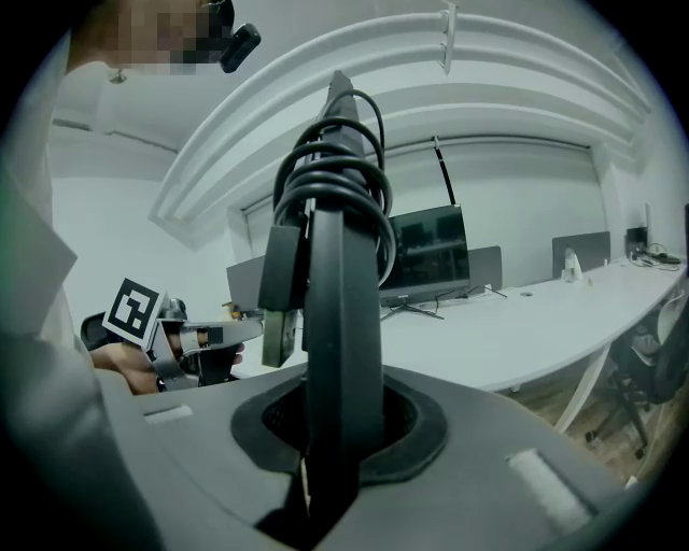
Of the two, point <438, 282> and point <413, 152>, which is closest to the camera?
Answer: point <438, 282>
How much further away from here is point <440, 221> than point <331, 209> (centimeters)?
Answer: 53.3
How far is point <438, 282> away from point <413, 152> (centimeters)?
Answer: 97.6
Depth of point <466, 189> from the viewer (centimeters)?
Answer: 89.3
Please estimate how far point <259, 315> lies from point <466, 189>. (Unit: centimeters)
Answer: 179.3
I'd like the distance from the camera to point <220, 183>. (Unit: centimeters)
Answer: 112.0
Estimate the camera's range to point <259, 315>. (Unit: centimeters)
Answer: 118.1
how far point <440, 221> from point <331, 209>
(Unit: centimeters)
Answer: 70.3
